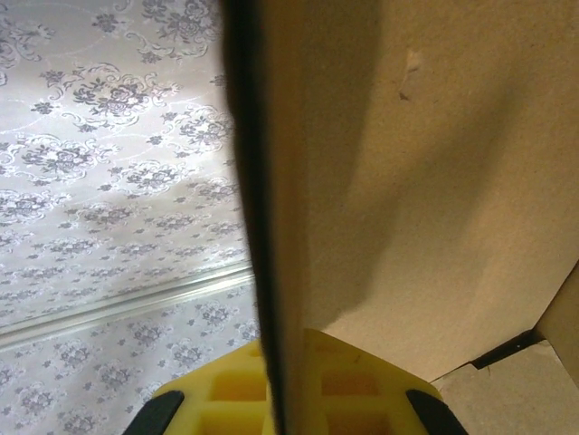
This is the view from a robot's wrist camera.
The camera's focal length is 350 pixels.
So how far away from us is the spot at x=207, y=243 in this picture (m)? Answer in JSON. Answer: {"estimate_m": 0.567}
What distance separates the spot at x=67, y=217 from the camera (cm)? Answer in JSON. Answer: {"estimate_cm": 38.7}
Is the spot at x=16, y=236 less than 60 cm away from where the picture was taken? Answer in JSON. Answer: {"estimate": true}
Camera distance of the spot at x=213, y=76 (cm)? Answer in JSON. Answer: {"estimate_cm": 27.5}
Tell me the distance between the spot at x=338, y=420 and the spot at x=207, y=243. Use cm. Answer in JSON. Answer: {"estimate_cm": 52.7}
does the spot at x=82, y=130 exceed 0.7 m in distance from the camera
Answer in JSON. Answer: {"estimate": false}
